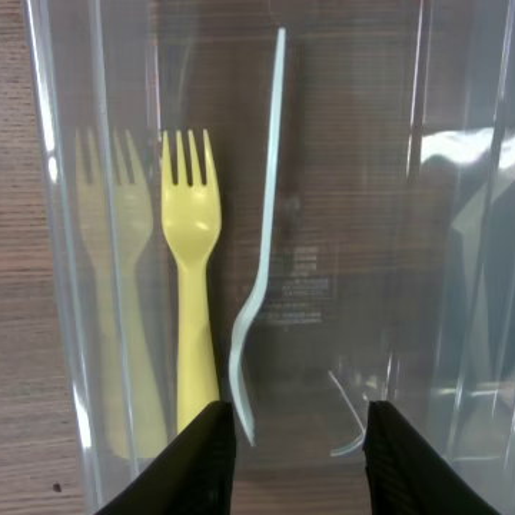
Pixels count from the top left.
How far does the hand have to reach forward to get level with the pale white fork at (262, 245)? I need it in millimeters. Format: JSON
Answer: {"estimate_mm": 129}
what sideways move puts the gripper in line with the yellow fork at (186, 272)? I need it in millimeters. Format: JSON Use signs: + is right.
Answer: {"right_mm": -51}
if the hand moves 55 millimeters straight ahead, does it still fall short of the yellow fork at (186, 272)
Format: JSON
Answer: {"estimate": true}
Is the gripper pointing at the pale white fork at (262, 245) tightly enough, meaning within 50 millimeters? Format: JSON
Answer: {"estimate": true}
